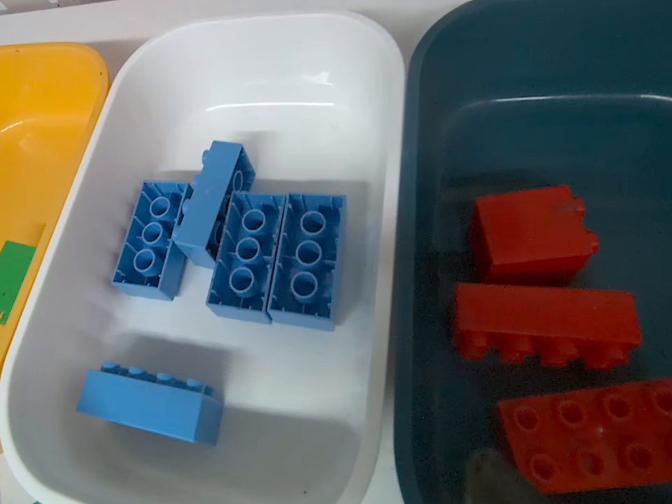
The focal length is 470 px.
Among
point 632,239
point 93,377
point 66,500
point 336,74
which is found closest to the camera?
point 66,500

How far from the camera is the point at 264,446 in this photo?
23.4 cm

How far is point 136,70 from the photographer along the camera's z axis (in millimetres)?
259

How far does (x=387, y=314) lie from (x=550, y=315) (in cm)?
7.1

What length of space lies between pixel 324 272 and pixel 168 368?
0.097 m

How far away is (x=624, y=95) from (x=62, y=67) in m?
0.333

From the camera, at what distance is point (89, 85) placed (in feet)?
0.943

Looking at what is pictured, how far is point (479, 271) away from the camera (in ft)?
0.821

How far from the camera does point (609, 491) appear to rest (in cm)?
22.1

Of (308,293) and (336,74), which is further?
(336,74)

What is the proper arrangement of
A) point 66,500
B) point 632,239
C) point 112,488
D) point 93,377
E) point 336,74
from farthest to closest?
point 336,74 → point 632,239 → point 93,377 → point 112,488 → point 66,500

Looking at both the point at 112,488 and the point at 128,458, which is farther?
the point at 128,458

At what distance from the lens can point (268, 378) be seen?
24.5cm

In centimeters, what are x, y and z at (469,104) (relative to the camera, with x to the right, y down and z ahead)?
(7.2, -7.9, 28.6)

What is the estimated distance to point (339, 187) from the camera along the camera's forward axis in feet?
0.925

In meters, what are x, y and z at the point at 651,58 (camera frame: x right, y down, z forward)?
(0.150, -0.090, 0.263)

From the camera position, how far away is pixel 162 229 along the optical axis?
0.847ft

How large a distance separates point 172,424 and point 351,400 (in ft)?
0.275

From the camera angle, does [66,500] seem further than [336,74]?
No

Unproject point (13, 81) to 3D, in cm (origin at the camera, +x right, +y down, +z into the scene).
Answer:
(-23.3, -11.6, 29.5)

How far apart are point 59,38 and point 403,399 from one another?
1.305 feet

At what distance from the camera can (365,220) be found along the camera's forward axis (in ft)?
0.891

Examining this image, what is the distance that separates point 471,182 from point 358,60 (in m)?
0.087
